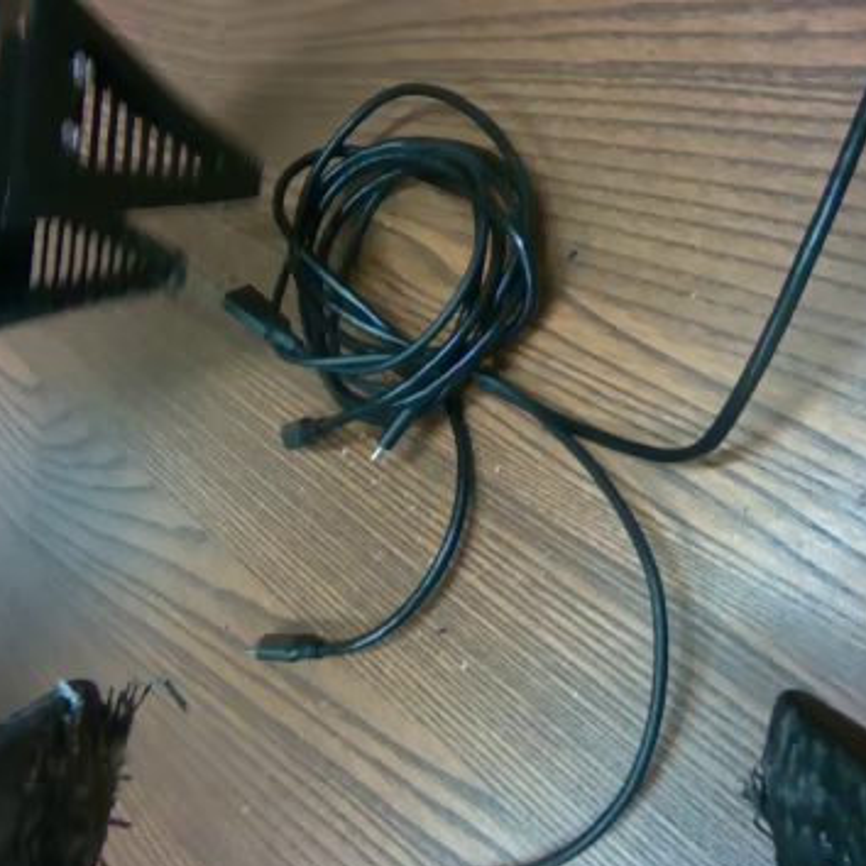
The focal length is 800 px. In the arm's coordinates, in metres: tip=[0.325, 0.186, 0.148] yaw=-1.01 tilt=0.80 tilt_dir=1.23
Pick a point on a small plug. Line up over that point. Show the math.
Small plug: pixel (282, 647)
Spot straight below the gripper: (750, 640)
Error right in the picture ~ -0.184 m
Error up in the picture ~ -0.012 m
Picture right, in the arm's axes = (cos(yaw), sin(yaw)) = (cos(-1.01), sin(-1.01)) = (0.532, -0.847)
Picture up, in the arm's axes = (-sin(yaw), cos(yaw)) = (0.847, 0.532)
Move = error right * picture right + error up * picture up = -0.184 * (0.532, -0.847) + (-0.012) * (0.847, 0.532) = (-0.108, 0.149) m
Goal = tip + move = (0.325, 0.186) + (-0.108, 0.149) = (0.217, 0.335) m
Length of the move = sqrt((-0.108)**2 + 0.149**2) = 0.184 m
Already lined up (within 0.02 m)? 0.184 >= 0.02, so no
